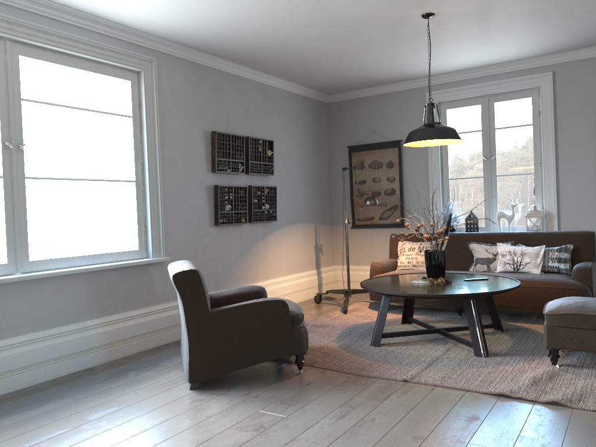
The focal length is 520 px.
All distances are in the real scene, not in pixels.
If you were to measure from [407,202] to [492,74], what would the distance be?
1.82 metres

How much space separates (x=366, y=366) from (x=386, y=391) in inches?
19.4

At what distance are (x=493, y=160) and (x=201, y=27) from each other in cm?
371

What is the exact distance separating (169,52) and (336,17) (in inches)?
62.9

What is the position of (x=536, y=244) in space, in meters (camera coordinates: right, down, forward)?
(2.45, 0.25, 5.30)

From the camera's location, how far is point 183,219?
193 inches

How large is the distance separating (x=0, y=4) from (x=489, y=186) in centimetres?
517

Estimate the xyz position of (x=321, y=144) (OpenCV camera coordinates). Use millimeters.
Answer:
(325, -1040, 7108)

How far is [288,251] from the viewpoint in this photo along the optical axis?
6362 millimetres

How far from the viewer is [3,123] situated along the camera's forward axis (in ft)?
11.7

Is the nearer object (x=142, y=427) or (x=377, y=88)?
(x=142, y=427)

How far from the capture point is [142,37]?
4.50 m

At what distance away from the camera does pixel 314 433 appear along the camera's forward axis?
8.63 feet

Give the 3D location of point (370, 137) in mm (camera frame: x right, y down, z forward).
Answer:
(975, -1118, 6948)

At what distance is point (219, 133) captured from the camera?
527cm

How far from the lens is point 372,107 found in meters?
6.91

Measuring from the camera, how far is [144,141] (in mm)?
4553

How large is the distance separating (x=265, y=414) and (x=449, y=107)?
4.75 metres

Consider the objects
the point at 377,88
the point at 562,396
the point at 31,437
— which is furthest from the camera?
the point at 377,88

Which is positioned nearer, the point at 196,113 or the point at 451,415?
the point at 451,415

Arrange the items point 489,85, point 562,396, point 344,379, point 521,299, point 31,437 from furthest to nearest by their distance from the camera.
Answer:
point 489,85
point 521,299
point 344,379
point 562,396
point 31,437

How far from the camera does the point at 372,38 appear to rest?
488 centimetres

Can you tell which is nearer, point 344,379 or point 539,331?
point 344,379
